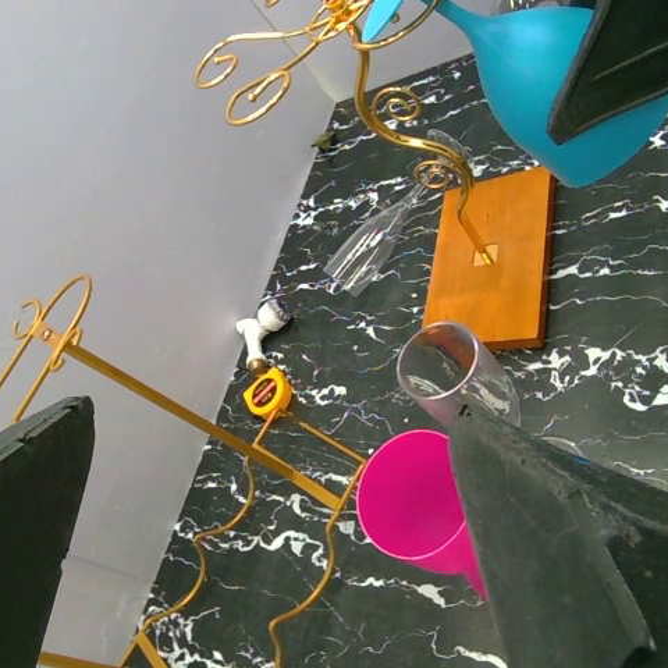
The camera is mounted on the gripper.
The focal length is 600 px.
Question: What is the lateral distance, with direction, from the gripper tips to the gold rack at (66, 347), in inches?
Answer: Something like 5.7 in to the left.

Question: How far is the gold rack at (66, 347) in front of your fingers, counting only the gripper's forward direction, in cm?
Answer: About 18.1 cm along the axis.

